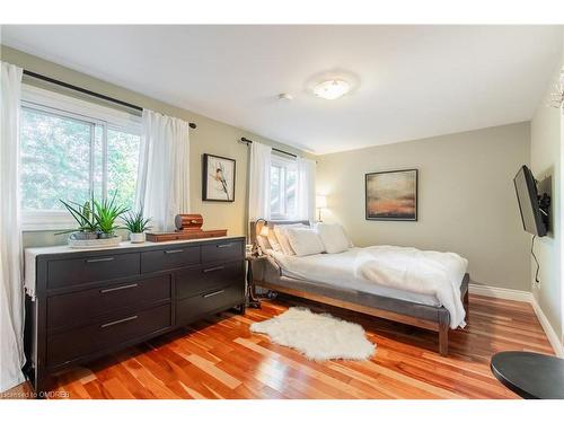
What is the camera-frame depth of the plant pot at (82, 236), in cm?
191.7
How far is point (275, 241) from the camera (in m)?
3.428
